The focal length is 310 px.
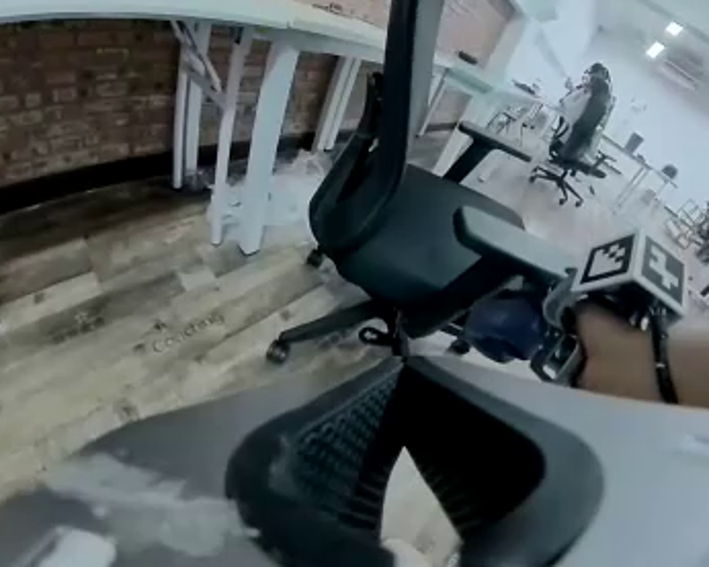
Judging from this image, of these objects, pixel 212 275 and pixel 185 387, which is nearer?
pixel 185 387

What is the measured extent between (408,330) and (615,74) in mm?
5782

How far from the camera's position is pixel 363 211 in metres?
0.49

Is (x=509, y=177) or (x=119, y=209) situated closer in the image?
(x=119, y=209)

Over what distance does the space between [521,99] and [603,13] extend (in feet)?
13.16

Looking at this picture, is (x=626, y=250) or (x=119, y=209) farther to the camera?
(x=119, y=209)

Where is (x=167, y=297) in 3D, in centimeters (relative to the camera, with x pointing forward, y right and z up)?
(84.3, -53.4, -5.8)

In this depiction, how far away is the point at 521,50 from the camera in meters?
2.15

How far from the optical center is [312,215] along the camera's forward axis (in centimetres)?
61.7

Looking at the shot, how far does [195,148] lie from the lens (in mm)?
1064

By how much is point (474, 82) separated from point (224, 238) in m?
1.10

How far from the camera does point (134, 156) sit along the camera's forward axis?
981mm

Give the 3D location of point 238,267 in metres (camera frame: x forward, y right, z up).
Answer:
(0.988, -0.374, 0.044)

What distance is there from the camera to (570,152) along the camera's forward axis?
2.11 m

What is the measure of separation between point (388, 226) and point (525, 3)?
2.83 metres

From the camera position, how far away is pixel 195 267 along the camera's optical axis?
3.063 feet

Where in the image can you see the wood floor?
(76, 283)

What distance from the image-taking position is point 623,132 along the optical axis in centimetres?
342.3

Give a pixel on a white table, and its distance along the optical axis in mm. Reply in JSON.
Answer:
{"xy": [267, 19], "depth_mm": 437}
